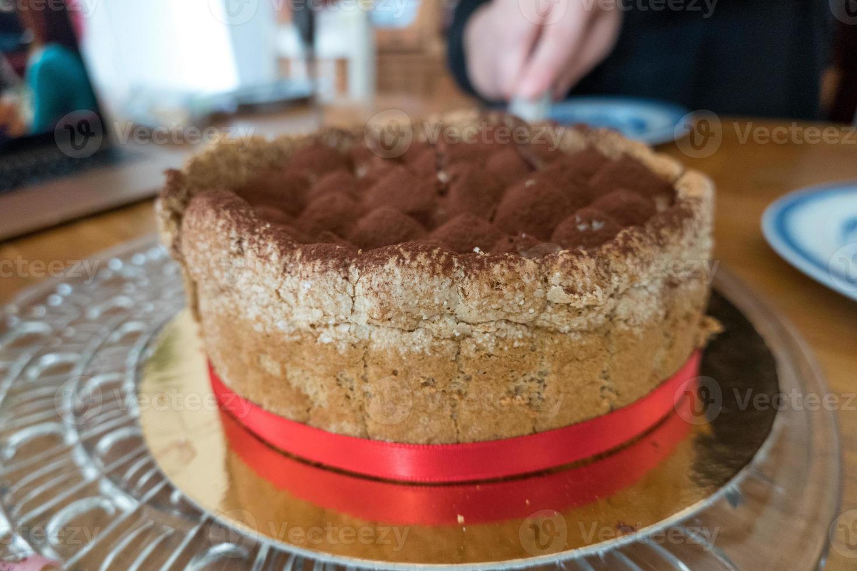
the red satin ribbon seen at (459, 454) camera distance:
12.8 inches
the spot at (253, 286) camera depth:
12.9 inches
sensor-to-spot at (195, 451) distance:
13.6 inches
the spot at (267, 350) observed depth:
13.2 inches
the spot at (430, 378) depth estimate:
12.5 inches
